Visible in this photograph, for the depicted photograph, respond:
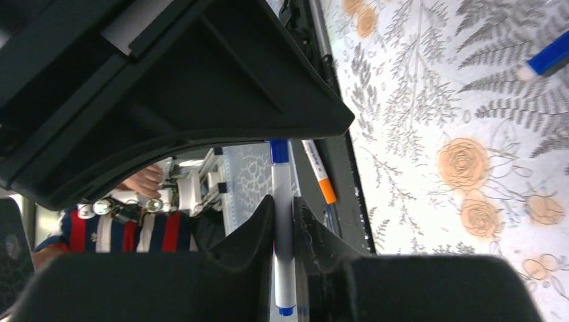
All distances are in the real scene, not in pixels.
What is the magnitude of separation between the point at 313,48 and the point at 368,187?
7.67 inches

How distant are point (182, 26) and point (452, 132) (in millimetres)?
209

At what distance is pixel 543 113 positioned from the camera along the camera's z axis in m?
0.17

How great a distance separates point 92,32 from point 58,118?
0.03 meters

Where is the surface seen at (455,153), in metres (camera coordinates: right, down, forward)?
(0.130, -0.008, 0.223)

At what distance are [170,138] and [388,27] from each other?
25.3 centimetres

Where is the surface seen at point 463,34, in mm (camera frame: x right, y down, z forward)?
(131, -96, 212)

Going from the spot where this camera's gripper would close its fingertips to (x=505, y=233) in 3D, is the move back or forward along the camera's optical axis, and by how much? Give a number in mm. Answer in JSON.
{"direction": "forward", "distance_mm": 46}

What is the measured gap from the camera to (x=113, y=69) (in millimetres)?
87

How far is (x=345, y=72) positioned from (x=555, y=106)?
200mm

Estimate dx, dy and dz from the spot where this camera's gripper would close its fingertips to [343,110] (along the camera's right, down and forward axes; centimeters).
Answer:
(2.8, -4.4, -1.2)

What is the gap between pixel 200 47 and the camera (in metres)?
0.11

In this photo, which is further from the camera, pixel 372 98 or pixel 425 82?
pixel 372 98

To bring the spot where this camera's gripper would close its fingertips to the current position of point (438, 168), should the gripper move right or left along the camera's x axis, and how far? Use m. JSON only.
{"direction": "right", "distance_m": 0.125}

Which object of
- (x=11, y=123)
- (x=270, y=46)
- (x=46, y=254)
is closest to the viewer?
(x=11, y=123)

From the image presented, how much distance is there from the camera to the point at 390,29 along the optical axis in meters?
0.27

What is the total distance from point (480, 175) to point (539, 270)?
0.222ft

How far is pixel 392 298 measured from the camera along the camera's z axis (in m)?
0.03

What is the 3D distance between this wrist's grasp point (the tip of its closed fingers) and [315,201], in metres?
0.25

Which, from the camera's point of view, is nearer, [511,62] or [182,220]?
[511,62]

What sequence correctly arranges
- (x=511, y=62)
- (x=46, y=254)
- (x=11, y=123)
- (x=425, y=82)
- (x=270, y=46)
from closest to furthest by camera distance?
(x=11, y=123) < (x=270, y=46) < (x=511, y=62) < (x=425, y=82) < (x=46, y=254)

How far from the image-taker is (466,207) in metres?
0.22

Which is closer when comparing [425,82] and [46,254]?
[425,82]

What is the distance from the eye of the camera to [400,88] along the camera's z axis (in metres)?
0.27

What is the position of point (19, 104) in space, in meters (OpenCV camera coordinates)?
(-0.072, -0.016, 0.077)

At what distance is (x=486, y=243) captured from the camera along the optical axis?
0.21m

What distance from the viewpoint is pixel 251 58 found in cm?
11.9
